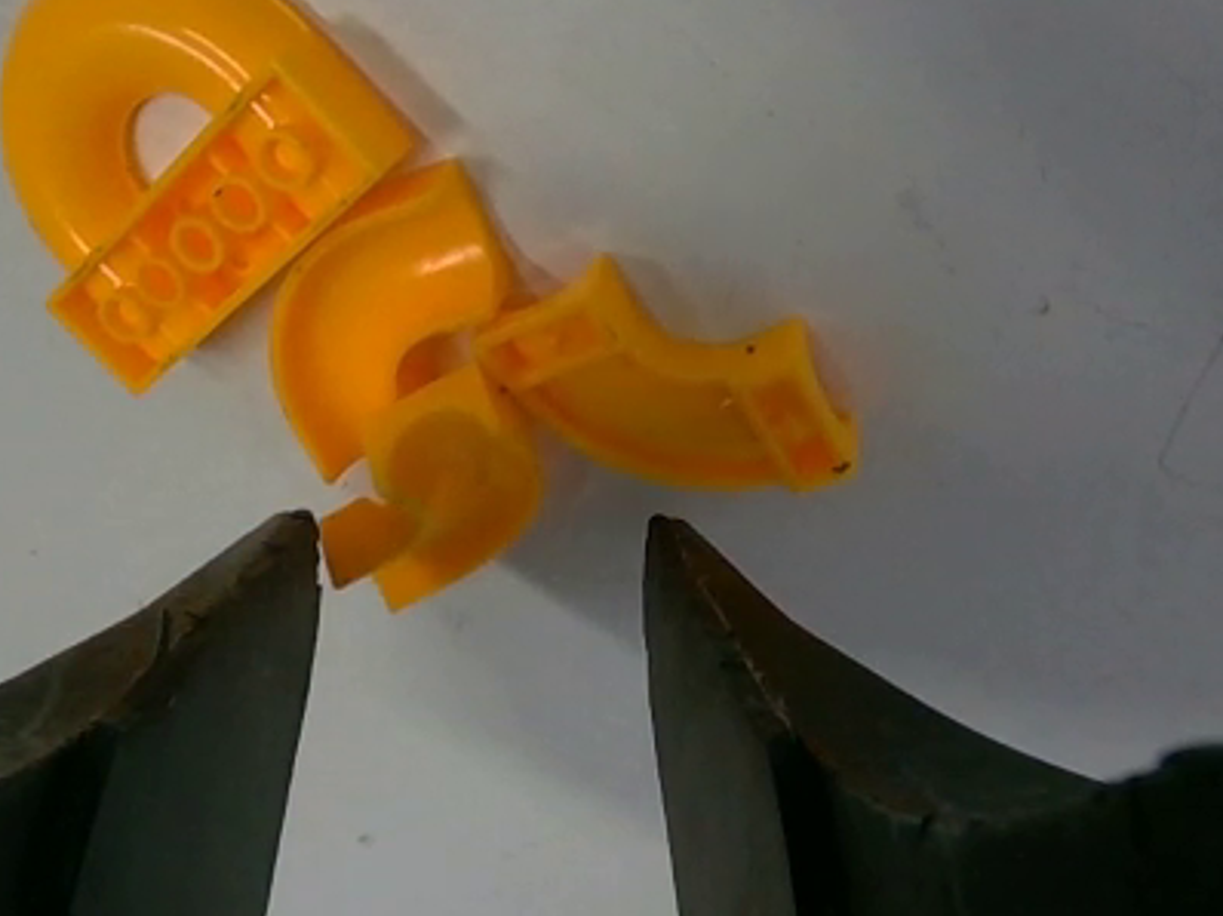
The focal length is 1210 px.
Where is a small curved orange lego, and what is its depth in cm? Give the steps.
Location: (410, 275)
Opposite edges: (314, 248), (419, 347)
Size in pixels = √((419 − 314)² + (347 − 248)²) = 144 px
Actual size ≈ 1.6 cm
Distance = focal length × actual size / size in pixels = 1210 × 1.6 / 144 = 13.4 cm
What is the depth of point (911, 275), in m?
0.126
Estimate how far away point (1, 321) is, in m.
0.161
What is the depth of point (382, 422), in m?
0.142
